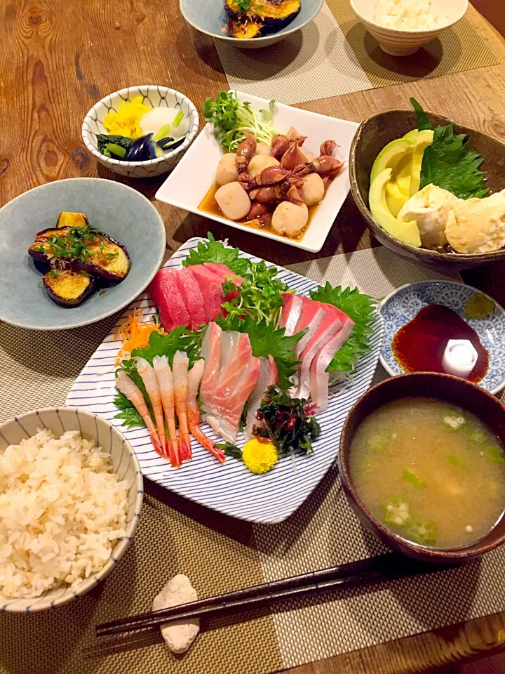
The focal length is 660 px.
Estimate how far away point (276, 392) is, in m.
0.43
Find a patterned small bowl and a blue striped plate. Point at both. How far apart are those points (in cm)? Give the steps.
Patterned small bowl: at (153, 101), depth ≈ 56.9 cm
Blue striped plate: at (232, 474), depth ≈ 41.1 cm
Difference in the image plane ≈ 29.5 cm
Depth difference = 56.9 - 41.1 = 15.8 cm
Total distance = √(difference in the image plane² + depth difference²) = √(29.5² + 15.8²) = 33.5 cm
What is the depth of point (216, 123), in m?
0.55
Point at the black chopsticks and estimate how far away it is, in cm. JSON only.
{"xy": [278, 592], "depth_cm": 37.5}
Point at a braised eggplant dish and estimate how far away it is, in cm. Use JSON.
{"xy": [78, 259], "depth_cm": 46.1}
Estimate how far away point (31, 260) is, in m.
0.48
